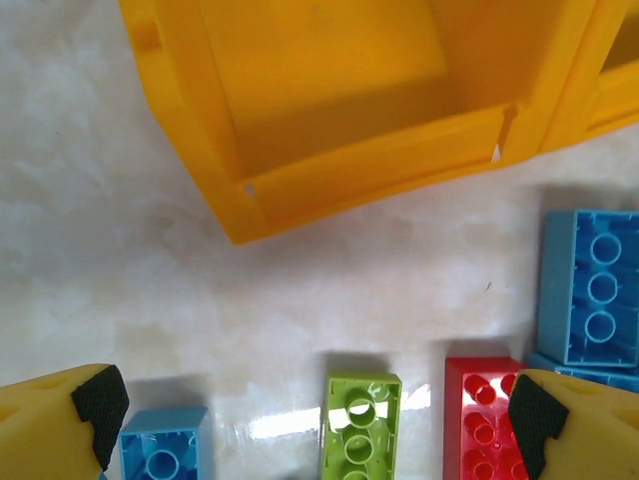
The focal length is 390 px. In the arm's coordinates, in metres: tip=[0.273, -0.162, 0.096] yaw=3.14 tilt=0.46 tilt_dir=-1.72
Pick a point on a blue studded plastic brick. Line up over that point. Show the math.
Blue studded plastic brick: at (589, 289)
Going straight down, the gripper lands at: (302, 318)
Gap right in the image ≈ 0.118 m
Gap up in the image ≈ 0.015 m
Image right, in the arm's axes = (cos(yaw), sin(yaw)) = (cos(3.14), sin(3.14)) = (-1.000, 0.002)
Image up, in the arm's axes = (-sin(yaw), cos(yaw)) = (-0.002, -1.000)
Move = gap right × image right + gap up × image up = 0.118 × (-1.000, 0.002) + 0.015 × (-0.002, -1.000) = (-0.118, -0.015) m
Goal = tip + move = (0.273, -0.162) + (-0.118, -0.015) = (0.155, -0.177) m
Distance to move = √((-0.118)² + (-0.015)²) = 0.119 m
Lined up to begin with (within 0.02 m)? 0.119 ≥ 0.02, so no
